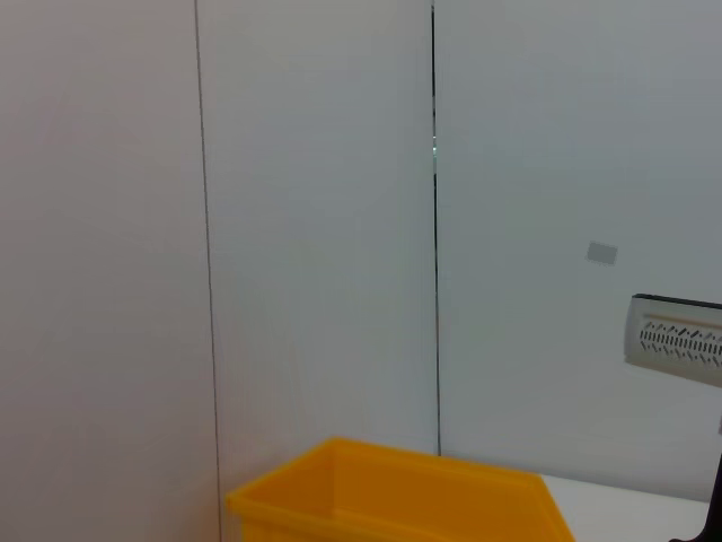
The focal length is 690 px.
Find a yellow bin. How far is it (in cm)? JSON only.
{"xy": [354, 491], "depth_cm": 57.8}
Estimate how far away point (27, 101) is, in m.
0.398
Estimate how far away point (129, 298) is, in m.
0.462
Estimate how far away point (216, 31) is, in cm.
52.9
